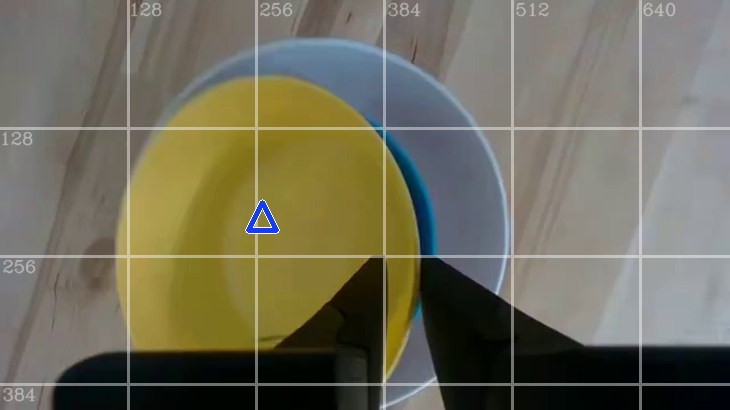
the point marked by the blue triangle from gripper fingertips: 68 millimeters
